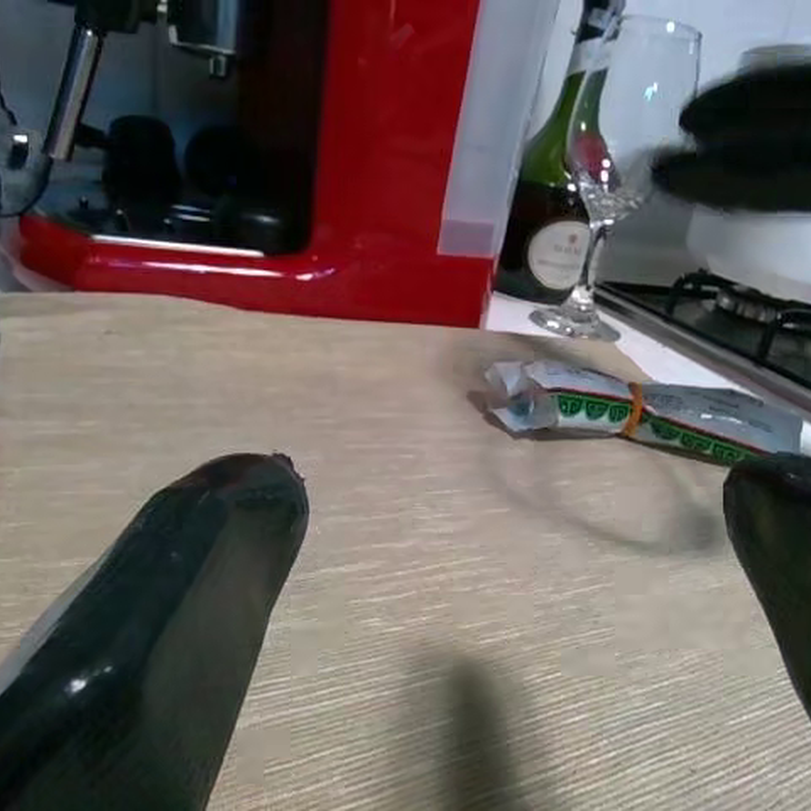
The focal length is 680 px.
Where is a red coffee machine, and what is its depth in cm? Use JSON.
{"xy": [360, 201], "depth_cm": 33.6}
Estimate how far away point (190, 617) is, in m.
0.064
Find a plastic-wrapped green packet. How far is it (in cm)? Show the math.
Position in the image: (725, 426)
Edge pixels: (491, 390), (799, 436)
Apparent span = √((799 − 491)² + (436 − 390)²) = 311 px
True span ≈ 13.5 cm
Depth = focal length × true span / apparent span = 680 × 13.5 / 311 = 29.5 cm
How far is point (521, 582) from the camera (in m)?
0.195
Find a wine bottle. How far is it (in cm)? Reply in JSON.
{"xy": [541, 261], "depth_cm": 52.4}
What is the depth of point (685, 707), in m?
0.162
